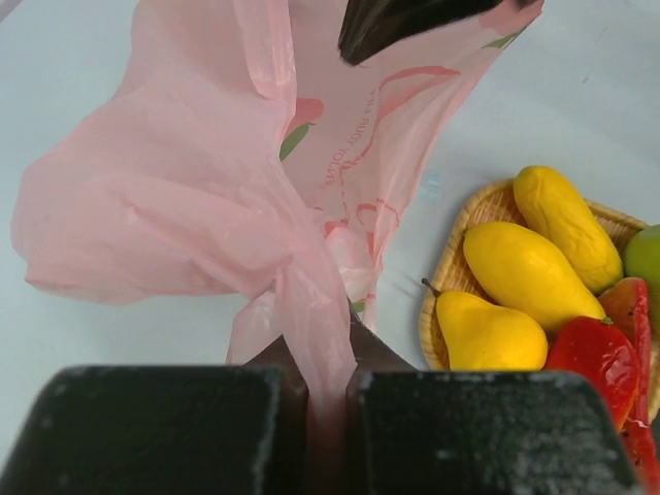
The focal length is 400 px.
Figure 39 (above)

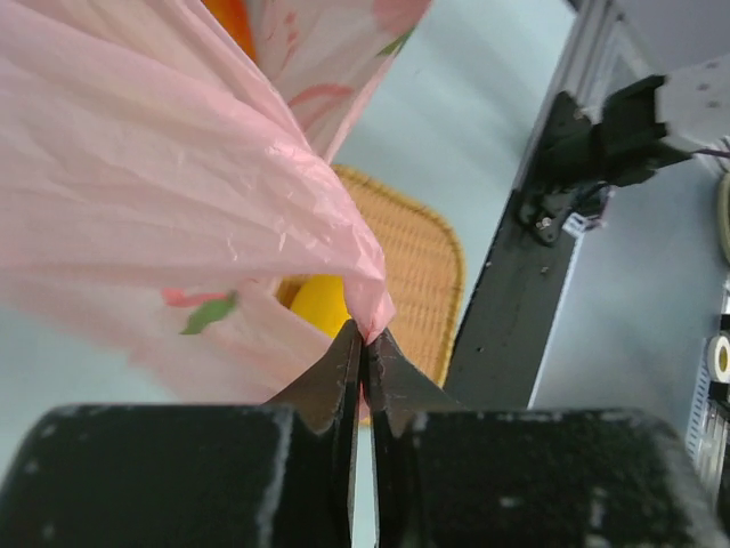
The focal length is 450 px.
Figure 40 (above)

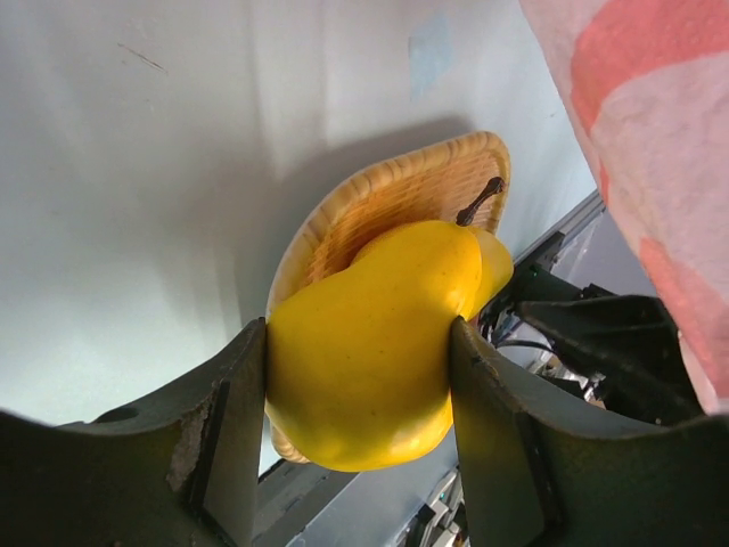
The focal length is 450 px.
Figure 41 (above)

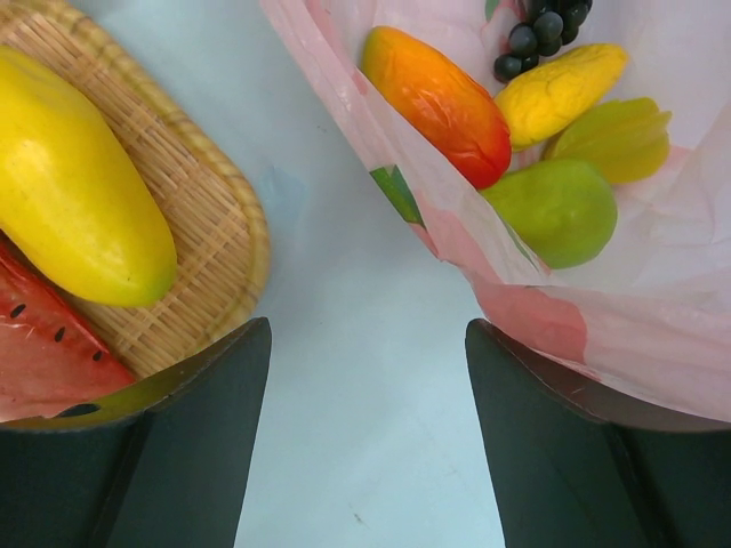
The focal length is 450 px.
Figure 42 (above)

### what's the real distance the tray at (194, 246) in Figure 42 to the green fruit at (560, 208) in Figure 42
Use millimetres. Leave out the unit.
207

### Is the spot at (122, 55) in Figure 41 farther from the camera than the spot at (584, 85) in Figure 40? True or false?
False

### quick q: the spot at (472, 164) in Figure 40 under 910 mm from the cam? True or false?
True

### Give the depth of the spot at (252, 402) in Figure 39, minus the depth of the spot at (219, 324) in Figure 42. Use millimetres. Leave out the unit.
-190

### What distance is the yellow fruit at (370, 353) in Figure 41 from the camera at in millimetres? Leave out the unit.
125

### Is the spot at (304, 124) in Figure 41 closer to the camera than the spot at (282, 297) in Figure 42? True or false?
True

